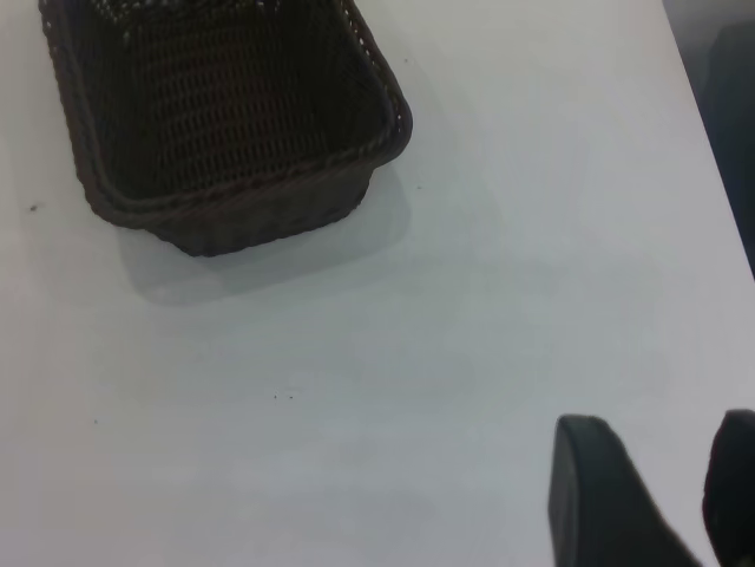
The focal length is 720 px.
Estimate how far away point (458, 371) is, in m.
0.472
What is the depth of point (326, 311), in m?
0.490
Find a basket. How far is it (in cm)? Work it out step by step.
Position in the image: (248, 213)
Edge pixels: (67, 128), (412, 128)
Size in pixels = 412 - 67 = 345 px
True size ~ 20.3 cm
Distance from the camera = focal length * true size / size in pixels = 720 * 20.3 / 345 = 42.4 cm
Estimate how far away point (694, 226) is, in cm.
54.6
